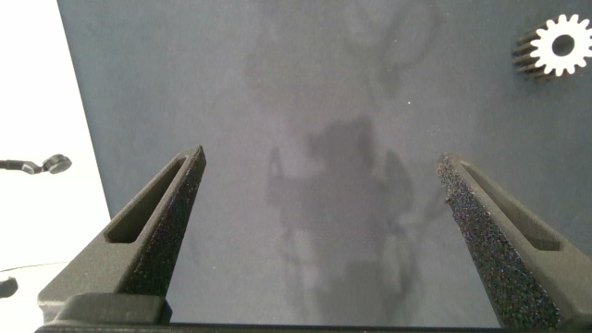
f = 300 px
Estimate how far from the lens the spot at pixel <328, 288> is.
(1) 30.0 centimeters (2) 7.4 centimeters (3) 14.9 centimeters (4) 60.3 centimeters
1
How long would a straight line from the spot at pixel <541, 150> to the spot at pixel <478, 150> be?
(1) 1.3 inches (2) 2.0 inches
2
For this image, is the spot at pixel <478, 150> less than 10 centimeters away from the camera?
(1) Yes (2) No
2
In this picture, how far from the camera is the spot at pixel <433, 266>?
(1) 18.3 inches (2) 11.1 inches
2
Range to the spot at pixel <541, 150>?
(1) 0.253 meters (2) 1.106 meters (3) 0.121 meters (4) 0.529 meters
1
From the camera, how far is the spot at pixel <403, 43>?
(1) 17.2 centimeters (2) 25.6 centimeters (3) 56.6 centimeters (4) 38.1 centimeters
2
